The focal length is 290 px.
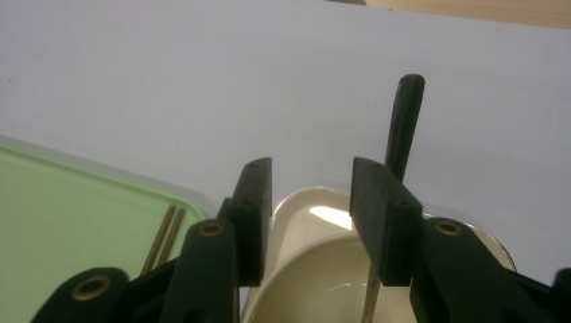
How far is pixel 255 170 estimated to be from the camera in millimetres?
95

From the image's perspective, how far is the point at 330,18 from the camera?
0.901 feet

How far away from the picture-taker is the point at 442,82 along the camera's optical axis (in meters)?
0.234

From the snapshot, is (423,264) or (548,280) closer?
(423,264)

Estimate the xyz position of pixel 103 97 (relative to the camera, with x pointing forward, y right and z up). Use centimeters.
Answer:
(27.9, -17.5, 6.1)

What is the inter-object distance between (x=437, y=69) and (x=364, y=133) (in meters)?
0.084

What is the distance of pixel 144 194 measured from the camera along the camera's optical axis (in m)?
0.233

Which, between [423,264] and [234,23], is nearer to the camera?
[423,264]

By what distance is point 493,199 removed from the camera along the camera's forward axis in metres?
0.195

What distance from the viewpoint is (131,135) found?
0.258m

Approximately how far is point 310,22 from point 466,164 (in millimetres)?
184

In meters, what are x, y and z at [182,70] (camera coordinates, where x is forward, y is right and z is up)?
(0.277, -0.097, 0.086)

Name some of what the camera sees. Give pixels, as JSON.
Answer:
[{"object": "spoon handle", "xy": [404, 115]}, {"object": "bowl", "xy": [317, 268]}]

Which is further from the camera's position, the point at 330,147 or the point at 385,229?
the point at 330,147

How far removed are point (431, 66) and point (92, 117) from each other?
305 mm

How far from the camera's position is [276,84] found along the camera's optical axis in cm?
25.6

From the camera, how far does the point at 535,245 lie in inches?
7.18

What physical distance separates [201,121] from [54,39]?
0.717 feet
